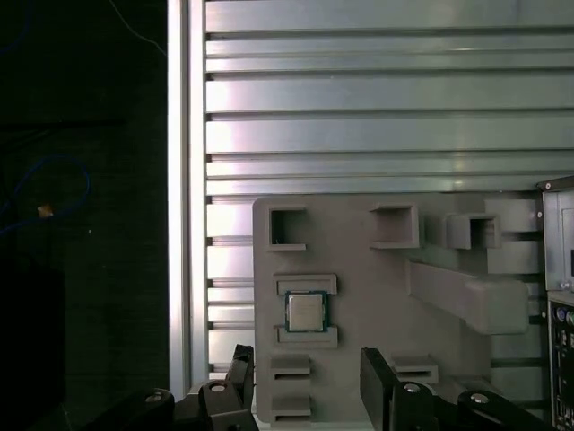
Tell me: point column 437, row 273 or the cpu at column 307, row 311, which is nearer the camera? point column 437, row 273
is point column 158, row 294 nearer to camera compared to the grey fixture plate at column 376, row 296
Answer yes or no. No
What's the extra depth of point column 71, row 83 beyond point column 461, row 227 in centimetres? 91.8
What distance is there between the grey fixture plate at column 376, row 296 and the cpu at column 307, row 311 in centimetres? 6.7
